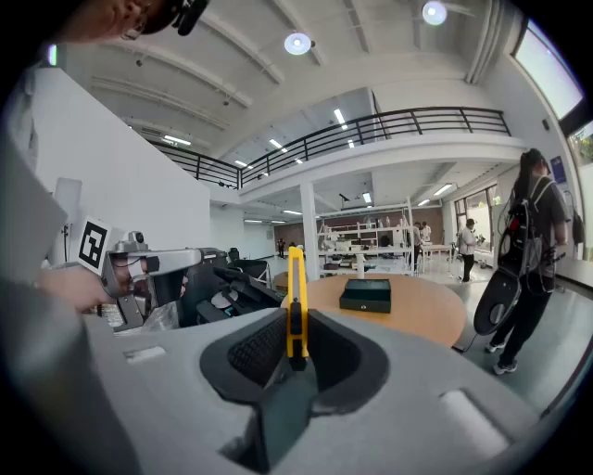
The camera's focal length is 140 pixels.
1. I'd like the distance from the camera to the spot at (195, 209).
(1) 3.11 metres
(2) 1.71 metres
2
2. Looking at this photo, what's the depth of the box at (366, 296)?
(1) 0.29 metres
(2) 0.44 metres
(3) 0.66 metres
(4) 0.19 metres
3
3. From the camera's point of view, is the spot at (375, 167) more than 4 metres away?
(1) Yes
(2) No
2
